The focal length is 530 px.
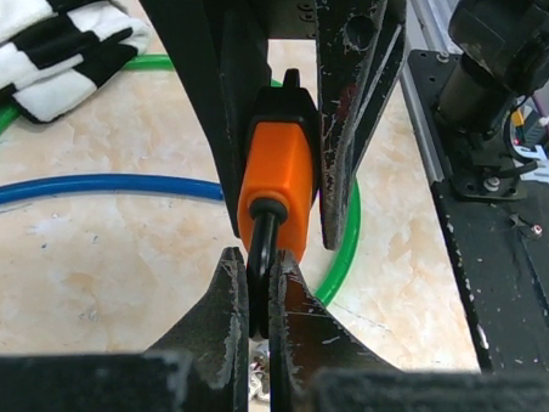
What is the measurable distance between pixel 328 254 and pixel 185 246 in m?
0.11

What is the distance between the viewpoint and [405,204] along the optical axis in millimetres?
446

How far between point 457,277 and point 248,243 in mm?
310

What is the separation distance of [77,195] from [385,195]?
249 millimetres

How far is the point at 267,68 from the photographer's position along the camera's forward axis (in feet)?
0.63

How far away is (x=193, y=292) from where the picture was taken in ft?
1.18

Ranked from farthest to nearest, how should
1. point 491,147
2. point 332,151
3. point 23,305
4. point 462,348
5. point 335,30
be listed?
point 491,147 > point 462,348 > point 23,305 > point 332,151 > point 335,30

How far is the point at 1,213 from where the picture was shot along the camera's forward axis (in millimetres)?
365

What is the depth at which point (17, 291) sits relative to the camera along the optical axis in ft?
1.10

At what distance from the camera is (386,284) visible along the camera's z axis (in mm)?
394

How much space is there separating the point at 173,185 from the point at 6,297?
0.14 metres

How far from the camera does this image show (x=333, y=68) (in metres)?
0.14

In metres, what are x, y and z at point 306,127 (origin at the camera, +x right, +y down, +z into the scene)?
(0.010, -0.024, 0.157)

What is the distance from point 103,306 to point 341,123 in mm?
248

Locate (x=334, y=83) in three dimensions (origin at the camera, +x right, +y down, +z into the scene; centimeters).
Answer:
(1.6, -3.4, 14.4)

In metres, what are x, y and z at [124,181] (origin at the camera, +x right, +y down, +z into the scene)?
(-0.114, -0.018, 0.394)

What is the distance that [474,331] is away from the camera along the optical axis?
1.277 feet

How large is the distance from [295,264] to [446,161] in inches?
14.90

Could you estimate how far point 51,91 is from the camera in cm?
41.5

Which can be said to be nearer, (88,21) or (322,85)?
(322,85)

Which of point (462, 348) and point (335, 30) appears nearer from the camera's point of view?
point (335, 30)

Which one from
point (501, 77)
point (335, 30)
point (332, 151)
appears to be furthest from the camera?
point (501, 77)

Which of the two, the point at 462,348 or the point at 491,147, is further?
the point at 491,147
